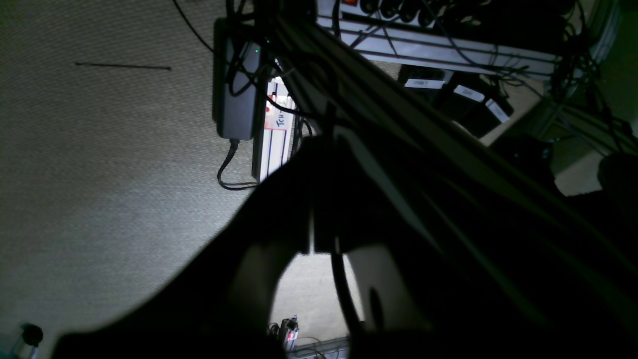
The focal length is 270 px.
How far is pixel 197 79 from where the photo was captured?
0.56 metres

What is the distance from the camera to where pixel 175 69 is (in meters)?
0.54

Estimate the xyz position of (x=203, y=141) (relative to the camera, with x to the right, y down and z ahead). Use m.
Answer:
(-0.288, -0.098, 0.642)

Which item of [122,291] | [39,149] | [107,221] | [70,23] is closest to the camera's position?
[70,23]

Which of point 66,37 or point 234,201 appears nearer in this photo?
point 66,37

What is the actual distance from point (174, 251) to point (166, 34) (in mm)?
606

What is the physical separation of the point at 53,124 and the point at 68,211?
0.24m

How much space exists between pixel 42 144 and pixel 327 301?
3.647 feet

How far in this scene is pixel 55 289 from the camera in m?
0.79

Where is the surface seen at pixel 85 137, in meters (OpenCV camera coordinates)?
(-0.507, -0.095, 0.570)

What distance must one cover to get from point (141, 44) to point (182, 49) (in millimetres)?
71

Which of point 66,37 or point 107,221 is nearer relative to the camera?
point 66,37

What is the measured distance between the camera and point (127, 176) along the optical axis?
0.65 meters

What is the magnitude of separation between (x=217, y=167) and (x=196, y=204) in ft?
0.44

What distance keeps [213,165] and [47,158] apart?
0.34 metres

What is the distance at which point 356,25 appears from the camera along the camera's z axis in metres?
0.47

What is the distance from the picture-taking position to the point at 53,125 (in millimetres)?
540

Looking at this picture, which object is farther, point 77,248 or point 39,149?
point 77,248

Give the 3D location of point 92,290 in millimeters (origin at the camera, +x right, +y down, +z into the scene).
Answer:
(-719, 336, 828)

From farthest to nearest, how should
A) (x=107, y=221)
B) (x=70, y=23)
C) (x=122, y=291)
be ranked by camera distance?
(x=122, y=291) → (x=107, y=221) → (x=70, y=23)

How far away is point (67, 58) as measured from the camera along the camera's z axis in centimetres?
48.2

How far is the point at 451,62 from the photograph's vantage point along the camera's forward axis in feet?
1.82

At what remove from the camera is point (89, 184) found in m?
0.63
